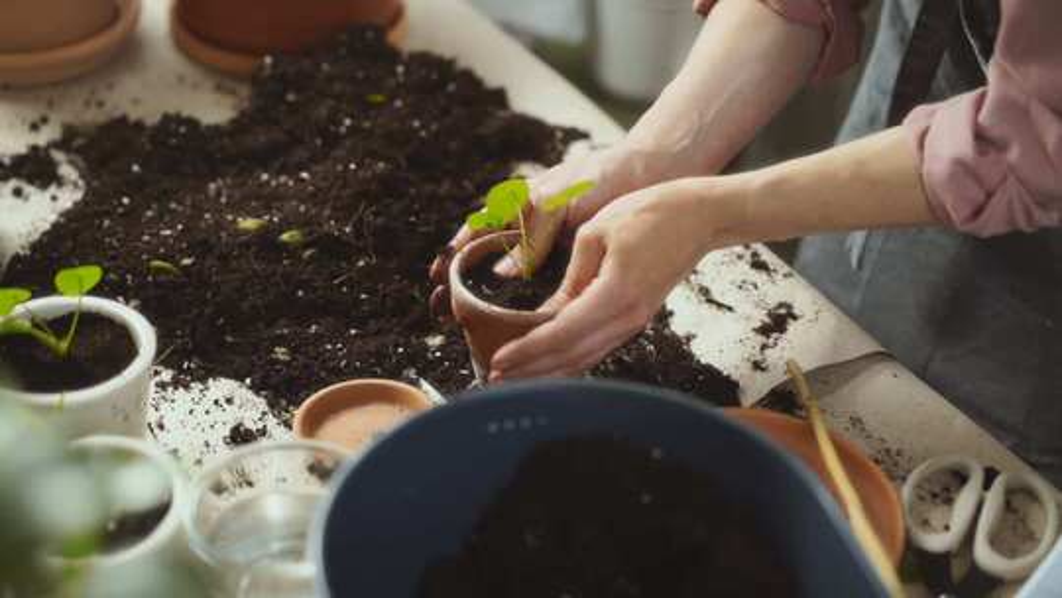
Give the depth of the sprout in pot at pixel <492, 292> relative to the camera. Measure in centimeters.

About 112.8 centimetres

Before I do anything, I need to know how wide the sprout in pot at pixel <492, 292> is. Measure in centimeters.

About 6.8 centimetres

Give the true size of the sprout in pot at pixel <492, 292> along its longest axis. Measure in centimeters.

About 13.0 centimetres

